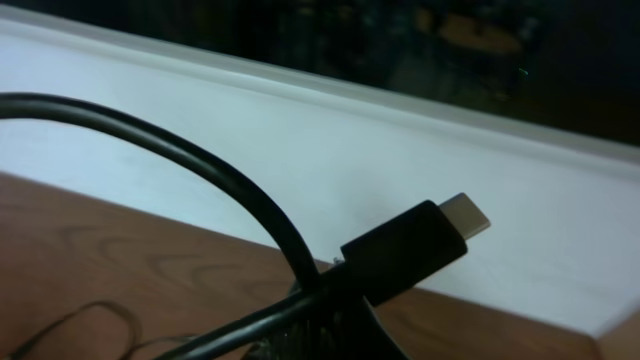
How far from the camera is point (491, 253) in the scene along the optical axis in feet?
1.869

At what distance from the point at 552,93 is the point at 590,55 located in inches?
2.30

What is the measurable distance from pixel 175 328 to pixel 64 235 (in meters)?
0.329

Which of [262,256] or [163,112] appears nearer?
[163,112]

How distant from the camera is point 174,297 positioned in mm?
592

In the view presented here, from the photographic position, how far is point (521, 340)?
2.010 ft

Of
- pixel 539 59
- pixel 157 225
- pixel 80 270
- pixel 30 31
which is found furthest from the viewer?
pixel 157 225

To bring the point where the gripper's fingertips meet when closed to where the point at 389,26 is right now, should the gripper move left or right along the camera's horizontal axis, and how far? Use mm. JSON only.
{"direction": "right", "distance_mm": 100}

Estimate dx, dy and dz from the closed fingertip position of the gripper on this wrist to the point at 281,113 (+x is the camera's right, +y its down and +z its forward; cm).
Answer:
(-5.4, -13.4, 40.1)

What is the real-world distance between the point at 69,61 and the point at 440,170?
0.618 m

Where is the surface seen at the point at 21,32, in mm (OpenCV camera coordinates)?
(-470, -233, 513)

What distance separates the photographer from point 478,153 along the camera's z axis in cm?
46.3

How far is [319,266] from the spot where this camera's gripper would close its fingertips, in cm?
61.1

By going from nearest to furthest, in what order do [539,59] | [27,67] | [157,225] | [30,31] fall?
[539,59] < [30,31] < [27,67] < [157,225]

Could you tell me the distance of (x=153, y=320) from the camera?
1.826 feet

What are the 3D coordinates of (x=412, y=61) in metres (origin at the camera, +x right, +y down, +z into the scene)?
(0.137, -0.168, 0.464)

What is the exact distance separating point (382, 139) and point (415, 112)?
0.060m

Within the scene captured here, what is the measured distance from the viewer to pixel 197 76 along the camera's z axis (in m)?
0.491

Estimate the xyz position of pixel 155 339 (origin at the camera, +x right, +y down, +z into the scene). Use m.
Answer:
(-0.269, 0.268, 0.535)

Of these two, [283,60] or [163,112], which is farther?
[163,112]

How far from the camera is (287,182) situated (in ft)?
1.878

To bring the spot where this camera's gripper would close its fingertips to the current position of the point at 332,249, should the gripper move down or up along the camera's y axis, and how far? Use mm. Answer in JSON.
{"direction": "down", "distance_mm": 108}

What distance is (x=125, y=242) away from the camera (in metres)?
0.667

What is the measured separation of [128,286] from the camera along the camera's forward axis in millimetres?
597

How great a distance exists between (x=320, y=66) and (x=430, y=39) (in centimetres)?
16.0

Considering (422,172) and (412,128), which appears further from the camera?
(422,172)

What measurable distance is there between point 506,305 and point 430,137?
0.426 m
